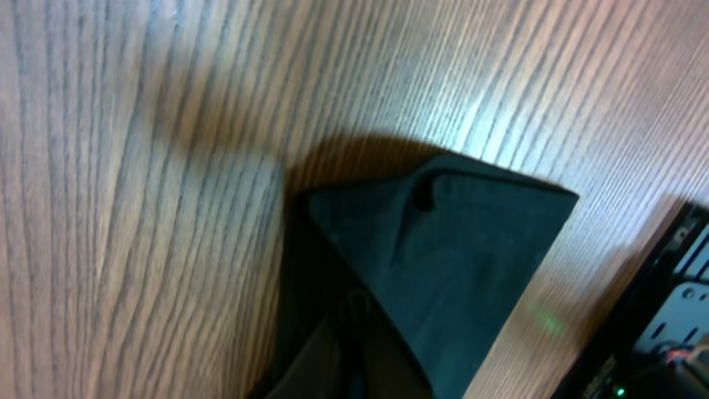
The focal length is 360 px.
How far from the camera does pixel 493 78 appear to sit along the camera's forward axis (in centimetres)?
18.9

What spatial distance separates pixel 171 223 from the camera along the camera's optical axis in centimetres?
18.1

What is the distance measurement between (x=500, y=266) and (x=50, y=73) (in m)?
0.261

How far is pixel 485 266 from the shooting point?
0.238 meters

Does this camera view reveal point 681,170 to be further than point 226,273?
Yes

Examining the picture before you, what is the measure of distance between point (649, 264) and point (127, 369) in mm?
373

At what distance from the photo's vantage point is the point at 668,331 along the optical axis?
276 mm

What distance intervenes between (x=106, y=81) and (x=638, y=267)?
0.370 meters

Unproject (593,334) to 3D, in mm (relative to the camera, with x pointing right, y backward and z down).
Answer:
(198, -292, 112)

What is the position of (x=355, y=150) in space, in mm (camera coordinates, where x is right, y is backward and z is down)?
(2, -188, -25)

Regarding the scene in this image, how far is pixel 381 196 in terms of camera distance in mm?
198

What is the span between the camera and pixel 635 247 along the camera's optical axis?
0.890 ft

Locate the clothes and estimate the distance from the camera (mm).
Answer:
(454, 255), 228 mm

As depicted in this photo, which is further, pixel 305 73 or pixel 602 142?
pixel 602 142

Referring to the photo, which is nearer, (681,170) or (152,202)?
(152,202)

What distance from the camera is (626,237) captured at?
0.264 metres

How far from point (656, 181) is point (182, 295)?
12.49 inches

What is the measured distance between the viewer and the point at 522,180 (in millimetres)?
221
